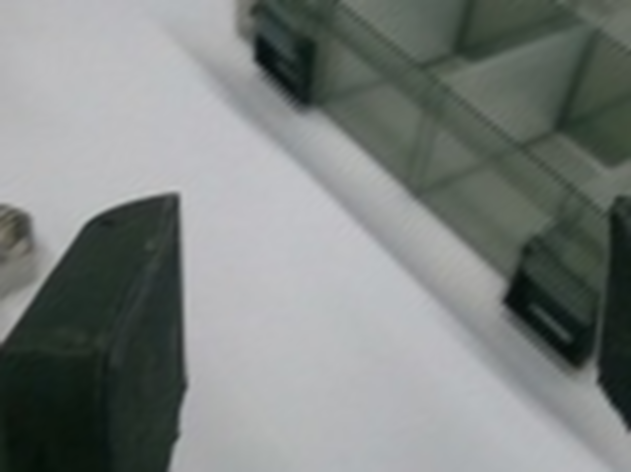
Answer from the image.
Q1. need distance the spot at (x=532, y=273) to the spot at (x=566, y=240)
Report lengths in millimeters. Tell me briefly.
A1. As the crow flies, the spot at (x=532, y=273) to the spot at (x=566, y=240) is 11 mm.

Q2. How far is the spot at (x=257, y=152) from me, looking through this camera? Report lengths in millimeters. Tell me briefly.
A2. The depth of the spot at (x=257, y=152) is 274 mm.

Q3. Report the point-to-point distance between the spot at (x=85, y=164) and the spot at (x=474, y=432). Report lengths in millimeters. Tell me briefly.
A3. The straight-line distance between the spot at (x=85, y=164) and the spot at (x=474, y=432) is 131 mm.

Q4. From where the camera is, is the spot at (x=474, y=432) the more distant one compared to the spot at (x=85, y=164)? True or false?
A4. False.

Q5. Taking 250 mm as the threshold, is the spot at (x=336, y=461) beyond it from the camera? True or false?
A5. False.

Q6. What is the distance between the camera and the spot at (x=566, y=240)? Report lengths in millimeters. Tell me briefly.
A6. The spot at (x=566, y=240) lies at roughly 215 mm from the camera.

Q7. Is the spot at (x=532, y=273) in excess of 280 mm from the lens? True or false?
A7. False.

